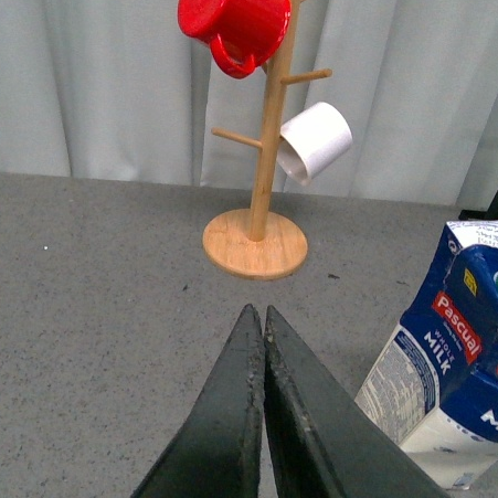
Prompt: How wide does the cup at (317, 136) measure?
Response: 6.3 centimetres.

Prompt: The length of the cup at (317, 136) is what?
Response: 9.0 centimetres.

